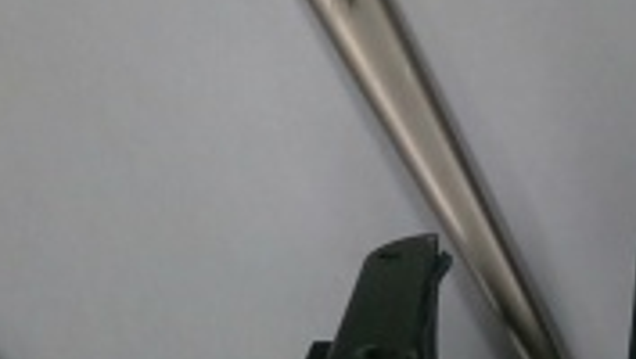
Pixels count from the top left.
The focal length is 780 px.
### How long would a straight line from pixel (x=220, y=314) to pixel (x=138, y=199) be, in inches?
1

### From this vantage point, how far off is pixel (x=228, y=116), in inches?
5

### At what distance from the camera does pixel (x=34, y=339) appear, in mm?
130

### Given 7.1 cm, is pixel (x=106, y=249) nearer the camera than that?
Nope

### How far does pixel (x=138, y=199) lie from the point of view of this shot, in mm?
132

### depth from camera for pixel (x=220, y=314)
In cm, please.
13

